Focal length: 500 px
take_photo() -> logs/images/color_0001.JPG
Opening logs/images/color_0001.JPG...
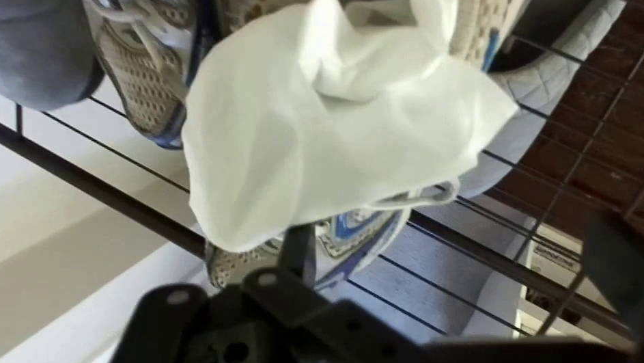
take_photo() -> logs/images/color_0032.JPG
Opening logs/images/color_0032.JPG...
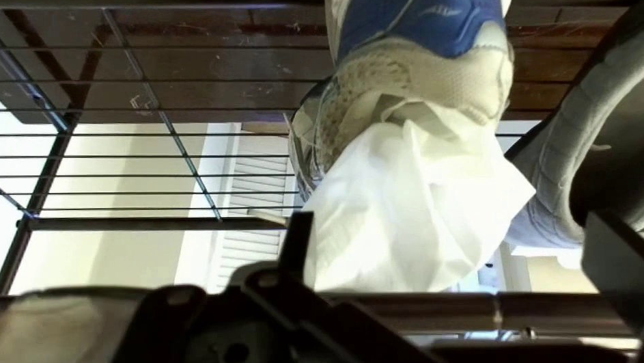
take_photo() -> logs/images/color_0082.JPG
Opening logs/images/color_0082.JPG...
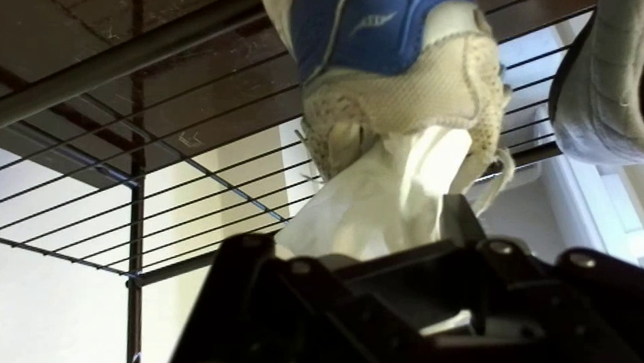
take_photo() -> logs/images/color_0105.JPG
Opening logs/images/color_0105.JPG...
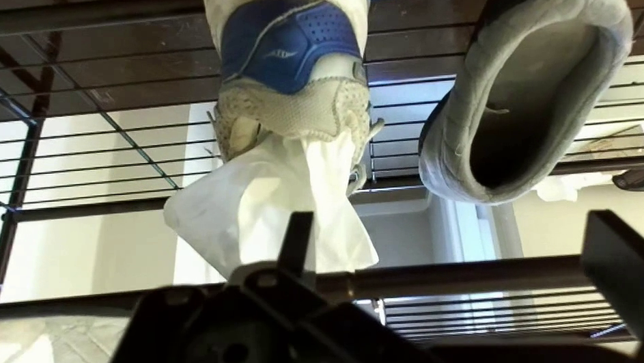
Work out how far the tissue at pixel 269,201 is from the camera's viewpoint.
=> The distance from the camera to the tissue at pixel 269,201 is 10.0 inches.
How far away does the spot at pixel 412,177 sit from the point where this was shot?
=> The distance from the camera to the spot at pixel 412,177 is 20.9 inches.
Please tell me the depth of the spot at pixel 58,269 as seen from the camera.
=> In camera coordinates, the spot at pixel 58,269 has a depth of 45.8 inches.
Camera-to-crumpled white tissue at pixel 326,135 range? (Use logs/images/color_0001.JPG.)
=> The crumpled white tissue at pixel 326,135 sits 5.9 inches from the camera.
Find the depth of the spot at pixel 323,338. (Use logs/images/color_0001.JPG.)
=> Looking through the camera, the spot at pixel 323,338 is about 3.5 inches away.
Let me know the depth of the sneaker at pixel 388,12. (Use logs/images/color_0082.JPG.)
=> The z-distance from the camera to the sneaker at pixel 388,12 is 6.1 inches.
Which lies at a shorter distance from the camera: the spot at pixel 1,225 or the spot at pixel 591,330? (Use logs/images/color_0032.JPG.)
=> Comparing the spot at pixel 1,225 and the spot at pixel 591,330, the smaller distance from the camera belongs to the spot at pixel 591,330.
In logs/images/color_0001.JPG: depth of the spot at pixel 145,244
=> The photo places the spot at pixel 145,244 at a depth of 48.5 inches.
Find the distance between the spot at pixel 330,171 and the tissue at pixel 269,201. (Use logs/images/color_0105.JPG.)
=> Between the spot at pixel 330,171 and the tissue at pixel 269,201, the distance is 1.4 inches.
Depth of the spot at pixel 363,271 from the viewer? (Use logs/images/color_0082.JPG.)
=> From the lens, the spot at pixel 363,271 is about 4.6 inches away.
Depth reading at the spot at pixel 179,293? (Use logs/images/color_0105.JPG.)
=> The spot at pixel 179,293 has a depth from the camera of 4.3 inches.
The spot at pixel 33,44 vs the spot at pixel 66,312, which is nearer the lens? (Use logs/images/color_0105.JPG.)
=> In the depth comparison of the spot at pixel 33,44 and the spot at pixel 66,312, the closer one is the spot at pixel 66,312.
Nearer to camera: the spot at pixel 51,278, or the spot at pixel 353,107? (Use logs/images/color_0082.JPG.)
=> Between the spot at pixel 353,107 and the spot at pixel 51,278, the nearer to the camera turns out to be the spot at pixel 353,107.
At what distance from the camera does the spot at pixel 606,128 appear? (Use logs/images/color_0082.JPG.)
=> From the lens, the spot at pixel 606,128 is about 10.3 inches away.
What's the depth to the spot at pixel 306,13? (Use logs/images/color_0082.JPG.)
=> As far as I can tell, the spot at pixel 306,13 is 6.7 inches from the camera.
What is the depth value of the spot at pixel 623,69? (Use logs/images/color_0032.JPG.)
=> The photo places the spot at pixel 623,69 at a depth of 9.6 inches.
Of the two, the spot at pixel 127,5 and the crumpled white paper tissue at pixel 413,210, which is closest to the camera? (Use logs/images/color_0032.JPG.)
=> Between the spot at pixel 127,5 and the crumpled white paper tissue at pixel 413,210, the one more in the foreground is the crumpled white paper tissue at pixel 413,210.
